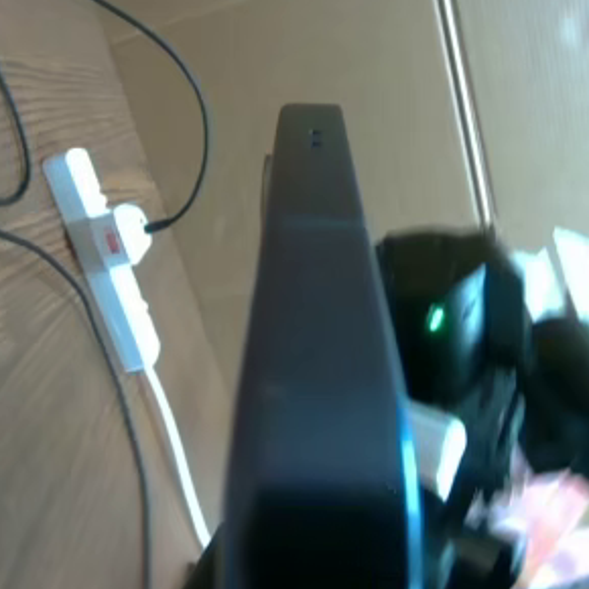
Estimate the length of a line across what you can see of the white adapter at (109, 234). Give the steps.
Real span ≈ 20.6 cm
Edge pixels: (76, 149), (158, 357)
Span in pixels = √((158 - 76)² + (357 - 149)²) = 224 px
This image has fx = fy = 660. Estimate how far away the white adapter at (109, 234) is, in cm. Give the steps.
Depth = focal length · real span / span in pixels = 660 · 20.6 / 224 = 60.7 cm
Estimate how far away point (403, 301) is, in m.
0.285
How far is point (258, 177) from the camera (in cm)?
93.1
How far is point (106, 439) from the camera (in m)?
0.540
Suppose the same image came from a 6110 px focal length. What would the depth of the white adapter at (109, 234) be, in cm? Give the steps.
Depth = focal length · real span / span in pixels = 6110 · 20.6 / 224 = 561.9 cm
